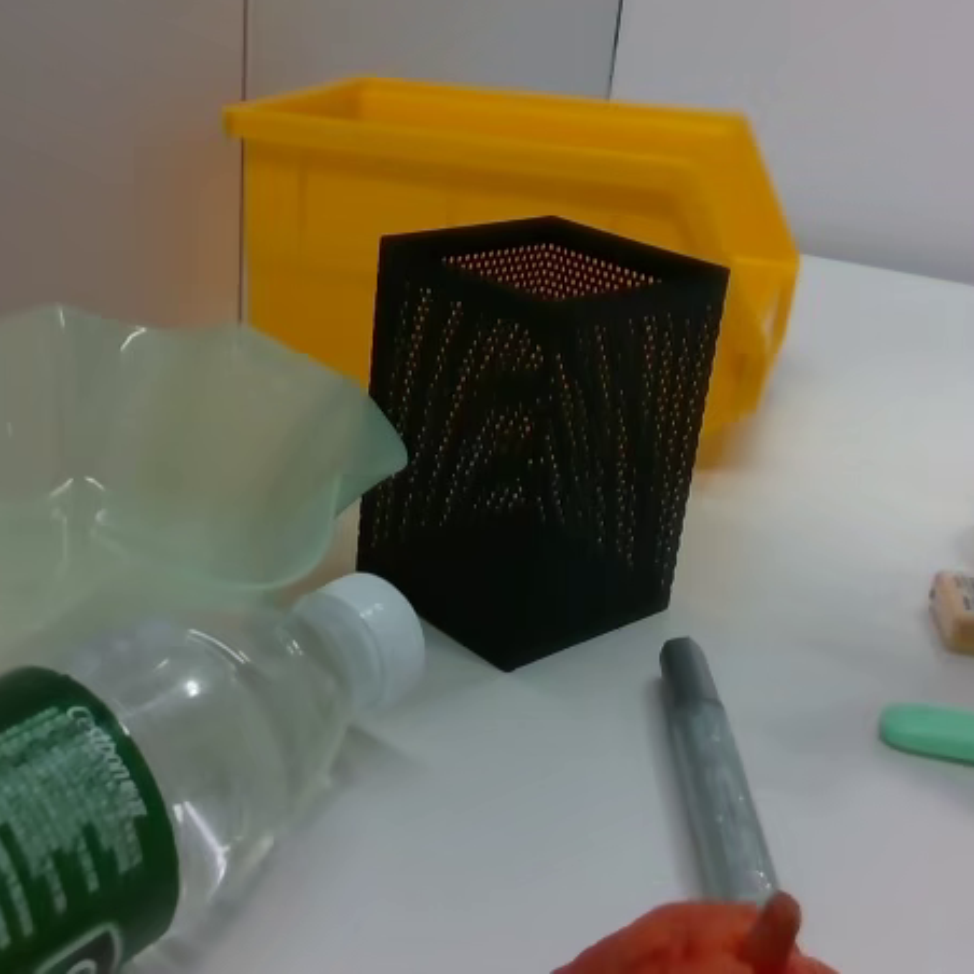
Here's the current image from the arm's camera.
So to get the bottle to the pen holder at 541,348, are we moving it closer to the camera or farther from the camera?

farther

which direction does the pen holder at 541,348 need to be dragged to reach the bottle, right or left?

left

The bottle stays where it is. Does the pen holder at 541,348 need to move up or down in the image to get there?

down

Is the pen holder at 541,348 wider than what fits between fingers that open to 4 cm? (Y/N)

Y.

